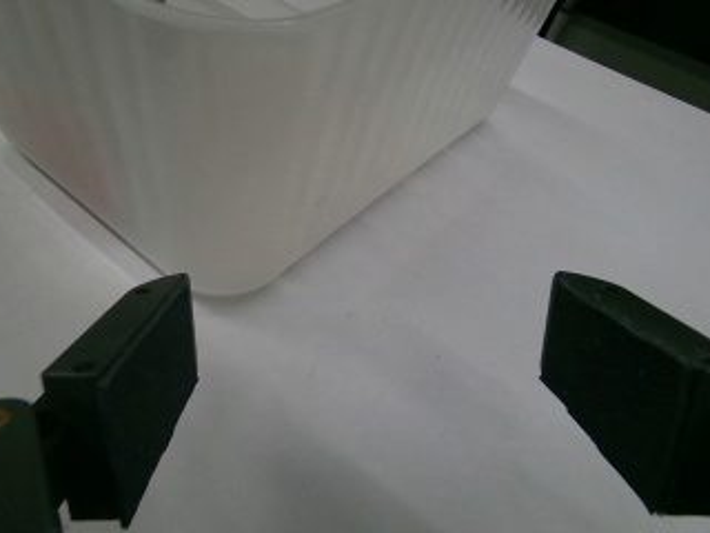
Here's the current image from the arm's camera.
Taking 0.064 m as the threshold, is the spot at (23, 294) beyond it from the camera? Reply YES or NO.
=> YES
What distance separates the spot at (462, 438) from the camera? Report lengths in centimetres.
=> 15.2 cm
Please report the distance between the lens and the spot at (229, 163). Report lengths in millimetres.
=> 116 mm
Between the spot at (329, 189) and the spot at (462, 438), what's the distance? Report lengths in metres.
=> 0.090 m
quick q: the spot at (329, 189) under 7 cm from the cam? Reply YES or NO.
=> NO
